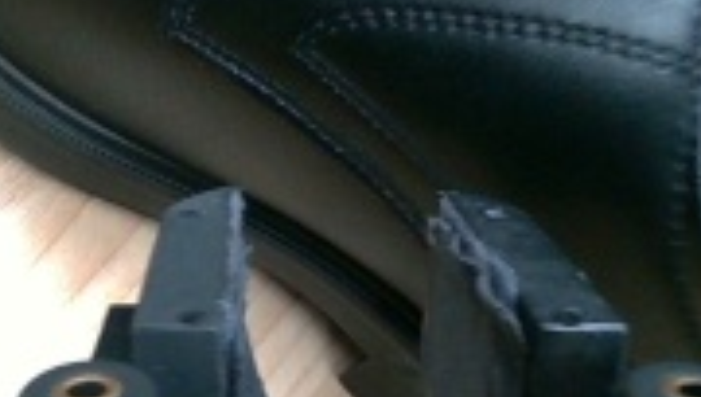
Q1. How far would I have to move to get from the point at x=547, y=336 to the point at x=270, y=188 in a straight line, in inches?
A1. About 3.5 inches.

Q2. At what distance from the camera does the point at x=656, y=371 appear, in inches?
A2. About 3.1 inches.

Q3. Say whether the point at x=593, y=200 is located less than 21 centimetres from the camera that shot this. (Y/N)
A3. Y.

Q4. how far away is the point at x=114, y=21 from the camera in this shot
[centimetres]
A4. About 14.6 centimetres.

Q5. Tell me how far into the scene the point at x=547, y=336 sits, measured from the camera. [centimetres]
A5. About 7.9 centimetres.

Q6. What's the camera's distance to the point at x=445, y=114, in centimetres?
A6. About 12.5 centimetres.

